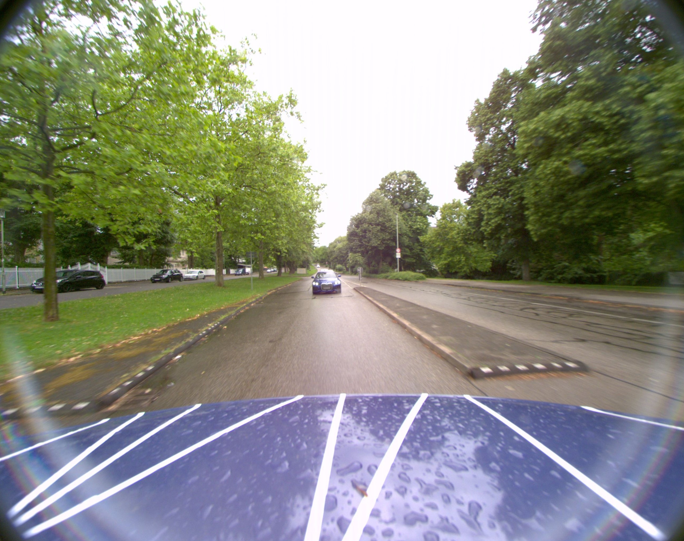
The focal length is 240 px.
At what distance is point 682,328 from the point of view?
6082mm

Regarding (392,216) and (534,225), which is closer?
(534,225)

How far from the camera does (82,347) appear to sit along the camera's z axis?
5182mm

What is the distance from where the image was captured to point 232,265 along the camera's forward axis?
229 feet

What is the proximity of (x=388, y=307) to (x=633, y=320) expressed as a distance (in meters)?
7.14

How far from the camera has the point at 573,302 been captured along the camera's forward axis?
10.9 m

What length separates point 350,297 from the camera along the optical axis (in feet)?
45.4

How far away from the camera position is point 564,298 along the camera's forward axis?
1143cm

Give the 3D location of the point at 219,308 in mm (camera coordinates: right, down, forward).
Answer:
(-5245, 1631, 10418)

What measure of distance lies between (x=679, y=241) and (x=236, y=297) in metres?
21.5

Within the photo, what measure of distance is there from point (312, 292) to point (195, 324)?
10.3 metres

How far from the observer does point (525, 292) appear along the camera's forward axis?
1385 cm

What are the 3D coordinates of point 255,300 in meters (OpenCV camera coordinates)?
(-4.94, 1.68, 13.81)

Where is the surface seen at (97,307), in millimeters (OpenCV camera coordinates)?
(-9641, 1471, 9616)

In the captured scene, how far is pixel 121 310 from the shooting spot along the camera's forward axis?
928cm

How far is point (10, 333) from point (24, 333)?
200 mm

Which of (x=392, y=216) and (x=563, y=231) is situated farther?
(x=392, y=216)

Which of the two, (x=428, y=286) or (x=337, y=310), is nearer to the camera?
(x=337, y=310)

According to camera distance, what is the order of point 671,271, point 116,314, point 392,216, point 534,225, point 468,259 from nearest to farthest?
point 116,314
point 534,225
point 671,271
point 468,259
point 392,216

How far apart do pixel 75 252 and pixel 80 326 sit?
27966mm

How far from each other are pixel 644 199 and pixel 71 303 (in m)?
27.4

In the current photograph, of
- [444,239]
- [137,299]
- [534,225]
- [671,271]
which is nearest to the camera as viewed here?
[137,299]

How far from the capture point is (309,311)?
1004 cm
